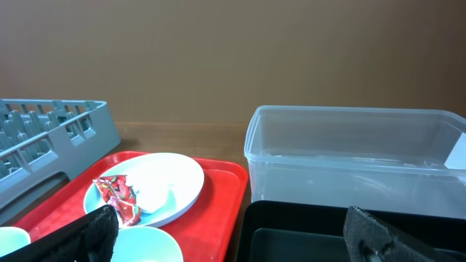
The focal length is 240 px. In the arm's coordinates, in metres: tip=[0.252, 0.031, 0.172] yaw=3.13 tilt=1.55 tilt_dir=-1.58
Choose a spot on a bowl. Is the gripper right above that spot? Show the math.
Bowl: pixel (144, 244)
Going straight down, the gripper lands: below the picture
Gap right in the picture ≈ -0.104 m
Gap up in the picture ≈ 0.110 m
Picture right, in the arm's axes = (cos(yaw), sin(yaw)) = (cos(3.13), sin(3.13)) = (-1.000, 0.012)
Picture up, in the arm's axes = (-sin(yaw), cos(yaw)) = (-0.012, -1.000)
Move = gap right * picture right + gap up * picture up = -0.104 * (-1.000, 0.012) + 0.110 * (-0.012, -1.000) = (0.103, -0.111) m
Goal = tip + move = (0.252, 0.031) + (0.103, -0.111) = (0.355, -0.080) m
Length of the move = sqrt(0.103^2 + (-0.111)^2) = 0.151 m
Lined up (within 0.02 m)? 0.151 >= 0.02, so no
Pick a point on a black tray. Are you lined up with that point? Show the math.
Black tray: pixel (292, 232)
Going straight down, the gripper lands: below the picture
Gap right in the picture ≈ 0.070 m
Gap up in the picture ≈ 0.150 m
Picture right, in the arm's axes = (cos(yaw), sin(yaw)) = (cos(3.13), sin(3.13)) = (-1.000, 0.012)
Picture up, in the arm's axes = (-sin(yaw), cos(yaw)) = (-0.012, -1.000)
Move = gap right * picture right + gap up * picture up = 0.070 * (-1.000, 0.012) + 0.150 * (-0.012, -1.000) = (-0.072, -0.149) m
Goal = tip + move = (0.252, 0.031) + (-0.072, -0.149) = (0.180, -0.118) m
Length of the move = sqrt((-0.072)^2 + (-0.149)^2) = 0.165 m
Lined up (within 0.02 m)? 0.165 >= 0.02, so no
